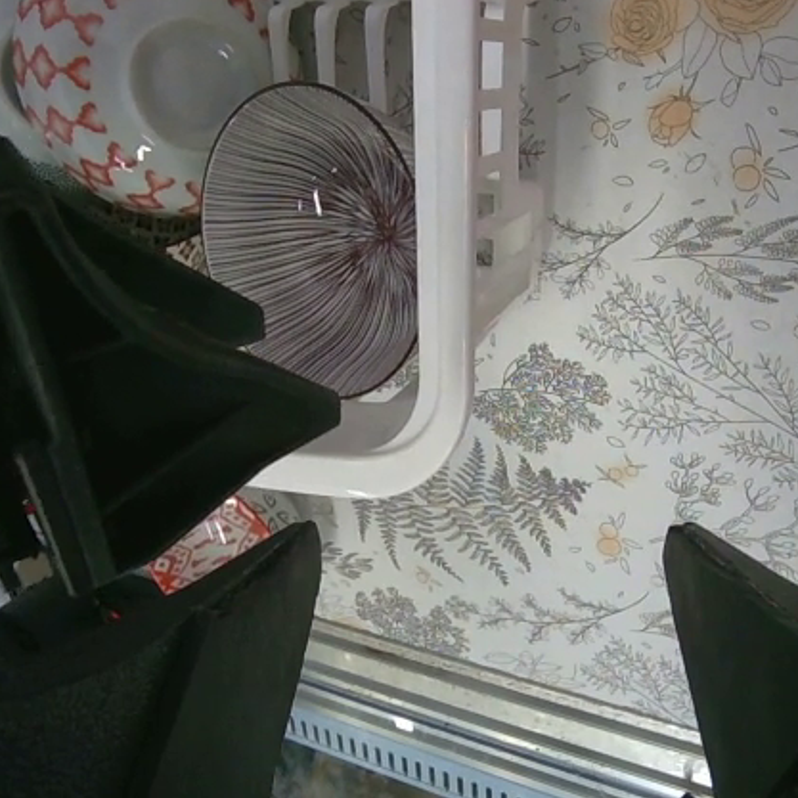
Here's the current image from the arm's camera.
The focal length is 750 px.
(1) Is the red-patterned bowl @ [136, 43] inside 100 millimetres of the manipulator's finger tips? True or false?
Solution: False
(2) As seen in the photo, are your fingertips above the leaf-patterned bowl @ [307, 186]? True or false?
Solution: False
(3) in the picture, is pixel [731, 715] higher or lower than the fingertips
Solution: Lower
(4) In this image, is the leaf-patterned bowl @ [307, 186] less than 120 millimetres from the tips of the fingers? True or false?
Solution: False
